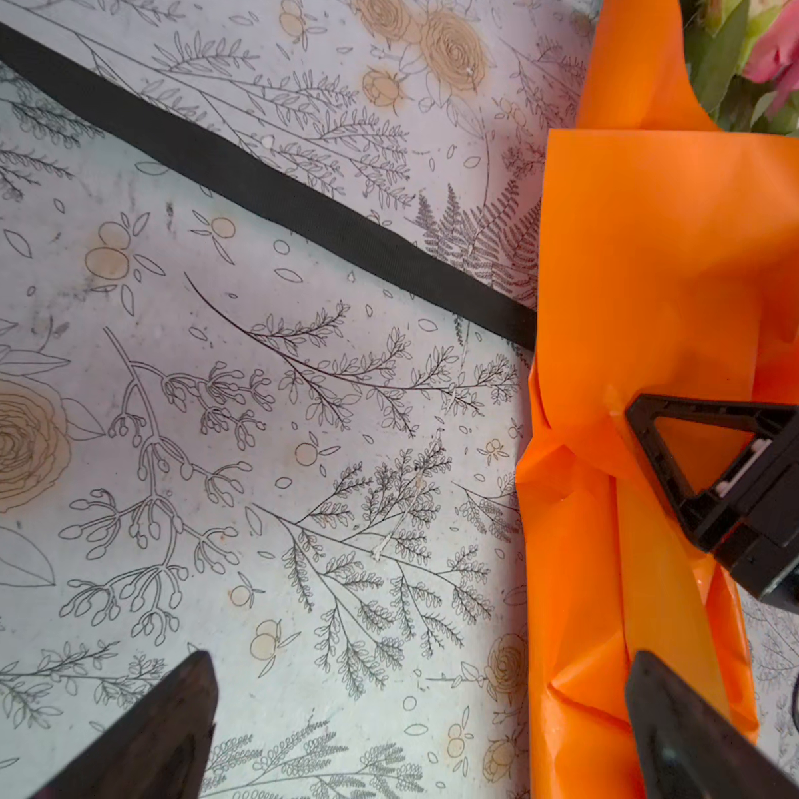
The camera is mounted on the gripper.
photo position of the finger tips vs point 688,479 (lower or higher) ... lower
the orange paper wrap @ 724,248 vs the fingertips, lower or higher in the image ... higher
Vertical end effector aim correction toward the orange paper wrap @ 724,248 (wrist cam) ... up
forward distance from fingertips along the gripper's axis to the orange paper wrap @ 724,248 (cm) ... 16.9
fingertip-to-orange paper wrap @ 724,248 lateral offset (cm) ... right: 15.1
